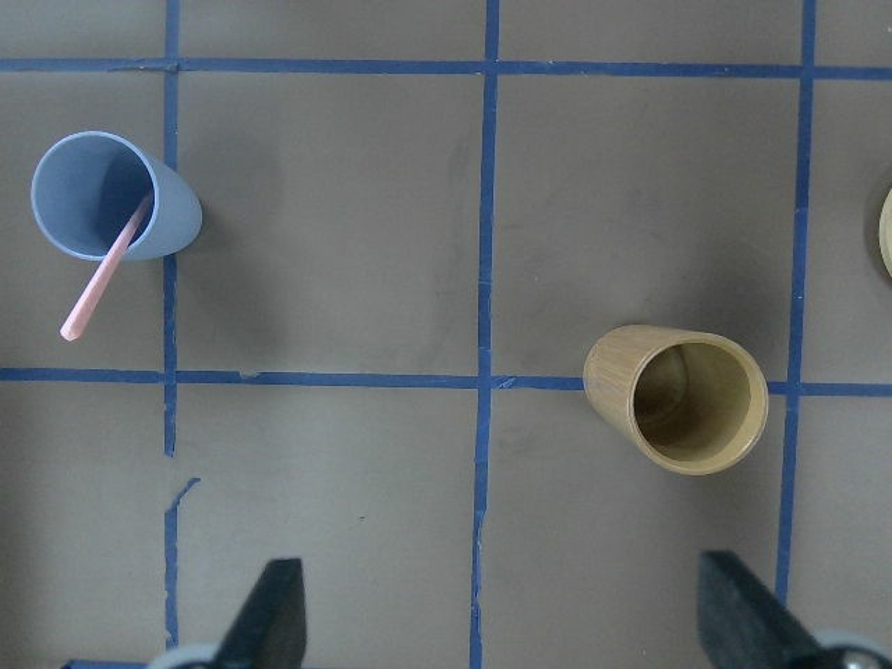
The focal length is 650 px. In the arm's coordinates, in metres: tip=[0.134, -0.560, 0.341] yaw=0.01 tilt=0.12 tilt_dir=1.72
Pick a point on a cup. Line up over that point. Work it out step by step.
Cup: at (683, 390)
Going straight down, the gripper lands at: (473, 410)
Error right in the image: about 0.155 m
Error up in the image: about 0.014 m
Image right, in the arm's axes = (cos(yaw), sin(yaw)) = (cos(0.01), sin(0.01)) = (1.000, 0.010)
Image up, in the arm's axes = (-sin(yaw), cos(yaw)) = (-0.010, 1.000)
Move = error right * image right + error up * image up = 0.155 * (1.000, 0.010) + 0.014 * (-0.010, 1.000) = (0.155, 0.016) m
Target = tip + move = (0.134, -0.560) + (0.155, 0.016) = (0.289, -0.544) m
Length of the move = sqrt(0.155^2 + 0.016^2) = 0.156 m
Lined up before the move (within 0.02 m)? 0.156 >= 0.02, so no
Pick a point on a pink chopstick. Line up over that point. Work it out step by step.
Pink chopstick: at (75, 324)
Going straight down, the gripper lands at: (473, 410)
Error right in the image: about -0.190 m
Error up in the image: about 0.067 m
Image right, in the arm's axes = (cos(yaw), sin(yaw)) = (cos(0.01), sin(0.01)) = (1.000, 0.010)
Image up, in the arm's axes = (-sin(yaw), cos(yaw)) = (-0.010, 1.000)
Move = error right * image right + error up * image up = -0.190 * (1.000, 0.010) + 0.067 * (-0.010, 1.000) = (-0.191, 0.065) m
Target = tip + move = (0.134, -0.560) + (-0.191, 0.065) = (-0.057, -0.495) m
Length of the move = sqrt((-0.191)^2 + 0.065^2) = 0.202 m
Lined up before the move (within 0.02 m)? 0.202 >= 0.02, so no
